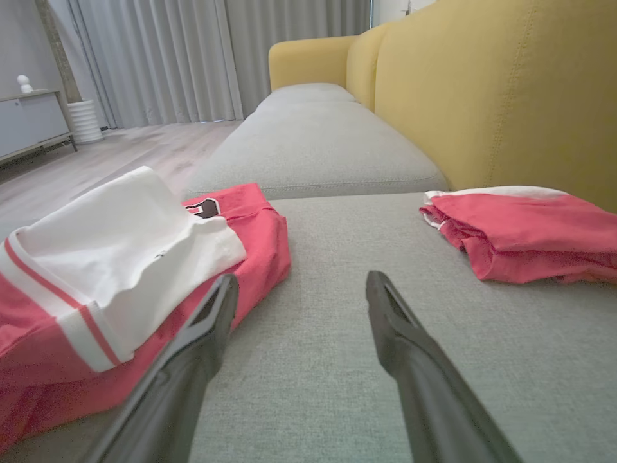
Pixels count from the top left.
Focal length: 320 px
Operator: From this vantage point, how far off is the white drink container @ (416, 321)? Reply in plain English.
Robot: This photo doesn't show any white drink container.
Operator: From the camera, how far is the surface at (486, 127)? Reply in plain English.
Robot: The camera is 56.1 centimeters from the surface at (486, 127).
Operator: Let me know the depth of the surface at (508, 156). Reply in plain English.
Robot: I'd estimate 55.2 centimeters.
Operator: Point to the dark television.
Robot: No dark television in view, so I can't say.
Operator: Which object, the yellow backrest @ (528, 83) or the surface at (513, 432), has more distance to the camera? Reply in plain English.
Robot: That's the yellow backrest @ (528, 83).
